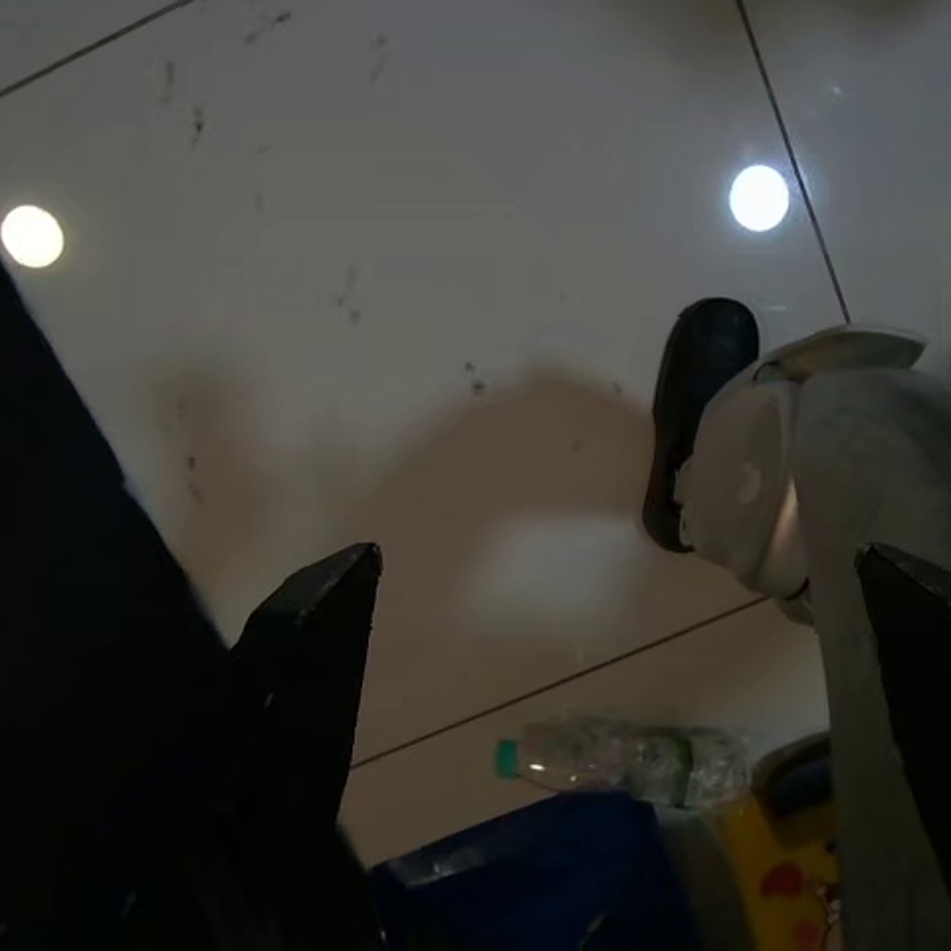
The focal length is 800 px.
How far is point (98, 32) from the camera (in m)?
0.513
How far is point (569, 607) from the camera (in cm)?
59.2
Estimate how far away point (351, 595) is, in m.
0.101
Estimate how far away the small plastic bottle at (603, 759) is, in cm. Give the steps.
Physical size ≈ 18.8 cm
Edges: (498, 750), (749, 772)
Size in pixels = √((749 - 498)² + (772 - 750)²) = 252 px
Depth = focal length × physical size / size in pixels = 800 × 18.8 / 252 = 59.7 cm
